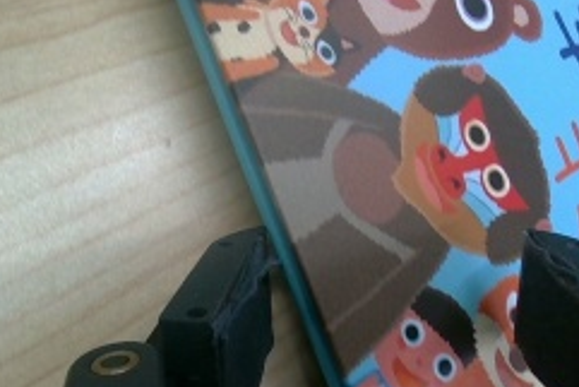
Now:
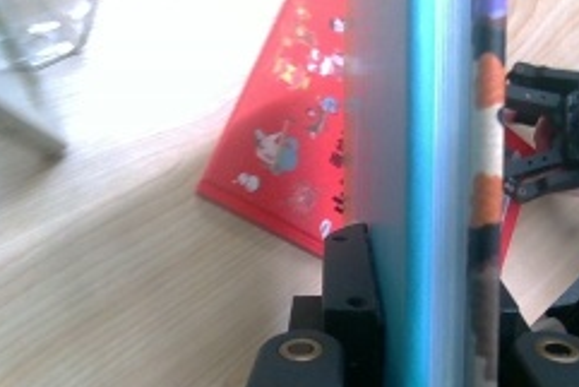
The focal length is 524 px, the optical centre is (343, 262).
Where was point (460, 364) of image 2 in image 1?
moved
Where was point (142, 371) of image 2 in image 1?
out of view
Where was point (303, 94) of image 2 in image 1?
out of view
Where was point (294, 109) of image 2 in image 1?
out of view
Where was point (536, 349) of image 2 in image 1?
on the gripper
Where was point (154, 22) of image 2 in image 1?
out of view
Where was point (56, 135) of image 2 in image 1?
out of view
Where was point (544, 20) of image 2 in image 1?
out of view
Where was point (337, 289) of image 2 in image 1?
on the gripper
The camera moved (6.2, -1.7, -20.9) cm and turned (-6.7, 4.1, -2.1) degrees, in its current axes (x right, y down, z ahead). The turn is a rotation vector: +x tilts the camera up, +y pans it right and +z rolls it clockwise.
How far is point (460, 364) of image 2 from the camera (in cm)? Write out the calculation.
Match in image 1: it moved, so can't triangulate
Estimated depth ≈ 6.3 cm
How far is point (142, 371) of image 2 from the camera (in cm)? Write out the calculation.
Match in image 1: out of view, so can't triangulate
Estimated depth ≈ 29.9 cm
